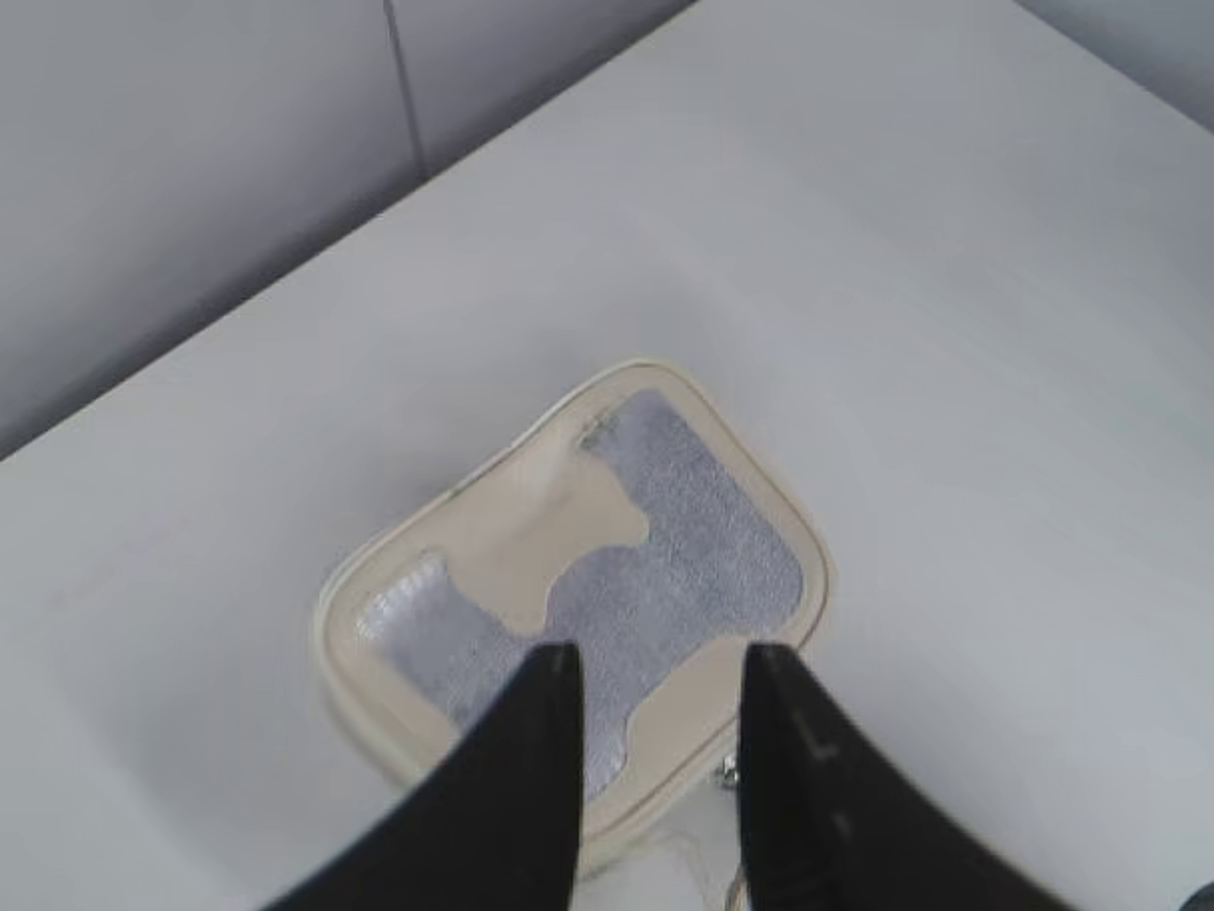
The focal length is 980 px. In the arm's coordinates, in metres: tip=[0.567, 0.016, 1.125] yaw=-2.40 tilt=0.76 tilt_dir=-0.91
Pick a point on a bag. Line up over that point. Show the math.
Bag: pixel (580, 520)
Going straight down, the gripper lands at: (579, 808)
Error right in the image ≈ -0.007 m
Error up in the image ≈ 0.097 m
Image right, in the arm's axes = (cos(yaw), sin(yaw)) = (cos(-2.40), sin(-2.40)) = (-0.737, -0.675)
Image up, in the arm's axes = (-sin(yaw), cos(yaw)) = (0.675, -0.737)
Move = error right · image right + error up · image up = -0.007 · (-0.737, -0.675) + 0.097 · (0.675, -0.737) = (0.071, -0.067) m
New position = tip + move = (0.567, 0.016) + (0.071, -0.067) = (0.638, -0.051) m
Length of the move = √(0.071² + (-0.067)²) = 0.098 m
Lined up to begin with (within 0.02 m)? 0.098 ≥ 0.02, so no
